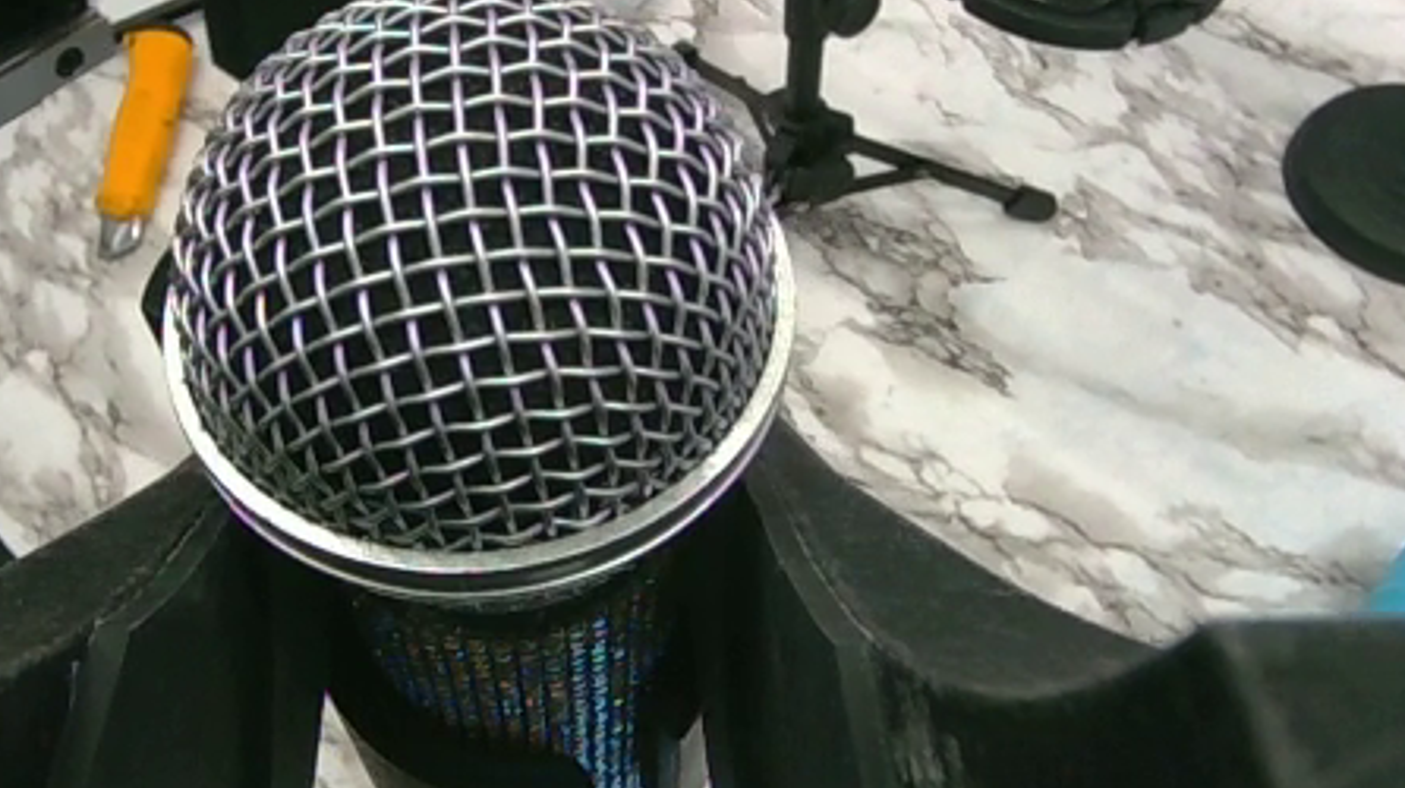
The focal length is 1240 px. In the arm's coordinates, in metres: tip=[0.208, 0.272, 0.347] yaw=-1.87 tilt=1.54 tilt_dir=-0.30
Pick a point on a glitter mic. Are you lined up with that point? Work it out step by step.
Glitter mic: at (483, 297)
Spot straight below the gripper: (515, 403)
Error right in the image: about 0.006 m (measured parallel to the ground, though from here the point appears left of the landing spot)
Error up in the image: about -0.024 m (measured parallel to the ground, though from here the point appears above the landing spot)
Image right, in the arm's axes = (cos(yaw), sin(yaw)) = (cos(-1.87), sin(-1.87)) = (-0.295, -0.956)
Image up, in the arm's axes = (-sin(yaw), cos(yaw)) = (0.956, -0.295)
Move = error right * image right + error up * image up = 0.006 * (-0.295, -0.956) + (-0.024) * (0.956, -0.295) = (-0.025, 0.001) m
New position = tip + move = (0.208, 0.272) + (-0.025, 0.001) = (0.183, 0.273) m
Distance to move = sqrt((-0.025)^2 + 0.001^2) = 0.025 m
Lined up (within 0.02 m)? 0.025 >= 0.02, so no
